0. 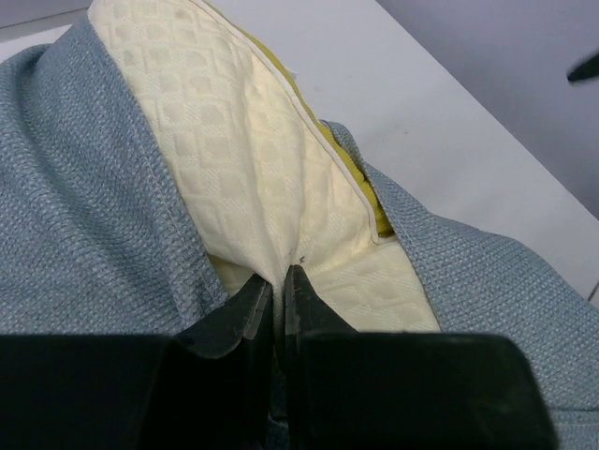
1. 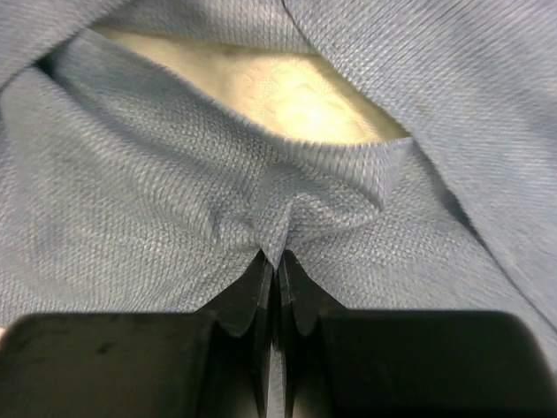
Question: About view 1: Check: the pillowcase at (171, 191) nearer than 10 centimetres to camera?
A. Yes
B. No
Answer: B

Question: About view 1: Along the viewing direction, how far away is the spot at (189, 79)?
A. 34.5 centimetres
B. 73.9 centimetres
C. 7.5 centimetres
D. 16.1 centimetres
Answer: D

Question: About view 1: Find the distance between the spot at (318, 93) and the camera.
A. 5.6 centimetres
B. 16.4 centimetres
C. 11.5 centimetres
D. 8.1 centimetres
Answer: B

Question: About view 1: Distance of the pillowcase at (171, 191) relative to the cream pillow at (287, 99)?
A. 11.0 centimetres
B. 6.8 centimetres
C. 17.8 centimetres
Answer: B

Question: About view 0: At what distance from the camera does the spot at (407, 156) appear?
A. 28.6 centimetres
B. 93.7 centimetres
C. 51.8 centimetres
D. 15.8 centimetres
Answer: C

